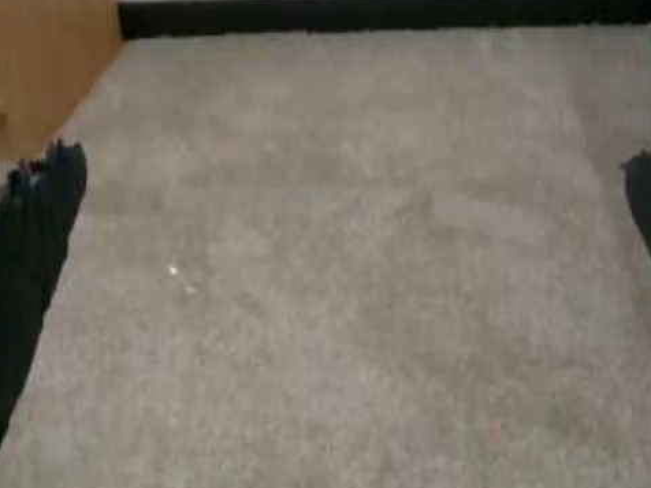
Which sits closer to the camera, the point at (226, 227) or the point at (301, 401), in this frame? the point at (301, 401)
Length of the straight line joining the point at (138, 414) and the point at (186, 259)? approximately 16.3 cm
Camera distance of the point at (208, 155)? approximately 81.8 cm
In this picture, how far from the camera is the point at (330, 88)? approximately 91.1 cm
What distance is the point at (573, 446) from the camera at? approximately 49.2 cm
